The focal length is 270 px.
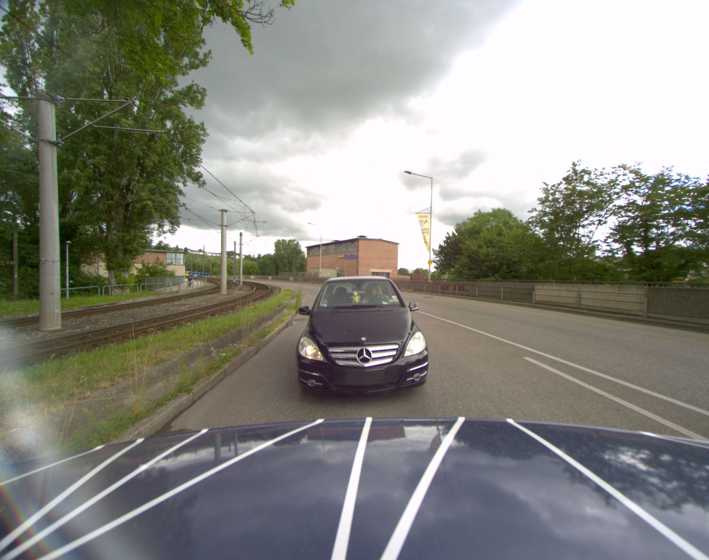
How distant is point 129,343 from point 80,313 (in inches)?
336

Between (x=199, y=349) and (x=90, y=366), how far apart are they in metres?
1.47

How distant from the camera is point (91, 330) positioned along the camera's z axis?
941 centimetres

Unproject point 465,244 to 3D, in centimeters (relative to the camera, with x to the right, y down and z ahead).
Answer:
(1335, -427, 3188)

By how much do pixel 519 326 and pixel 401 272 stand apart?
5253 centimetres

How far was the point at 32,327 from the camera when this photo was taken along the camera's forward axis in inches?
368

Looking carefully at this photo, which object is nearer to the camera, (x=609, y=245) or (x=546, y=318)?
(x=546, y=318)

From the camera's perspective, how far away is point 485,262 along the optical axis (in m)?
23.3

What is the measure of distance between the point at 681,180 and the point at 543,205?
5.82 meters

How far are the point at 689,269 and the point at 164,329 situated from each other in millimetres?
23472

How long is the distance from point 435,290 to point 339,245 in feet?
136

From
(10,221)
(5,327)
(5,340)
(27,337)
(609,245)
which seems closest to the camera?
(5,340)

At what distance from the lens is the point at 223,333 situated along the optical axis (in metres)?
6.62

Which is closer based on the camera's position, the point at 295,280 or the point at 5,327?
the point at 5,327

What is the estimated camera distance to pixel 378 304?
522 centimetres

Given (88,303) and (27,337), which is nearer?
(27,337)

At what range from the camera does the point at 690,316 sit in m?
6.56

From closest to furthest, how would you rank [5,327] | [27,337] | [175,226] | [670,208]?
[27,337]
[5,327]
[670,208]
[175,226]

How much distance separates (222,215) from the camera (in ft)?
70.7

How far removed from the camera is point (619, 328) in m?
7.45

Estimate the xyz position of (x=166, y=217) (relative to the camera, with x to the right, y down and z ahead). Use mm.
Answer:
(-14926, -4968, 22849)

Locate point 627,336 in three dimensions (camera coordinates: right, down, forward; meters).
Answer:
(6.96, 1.44, 6.55)

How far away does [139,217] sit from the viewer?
23554 millimetres
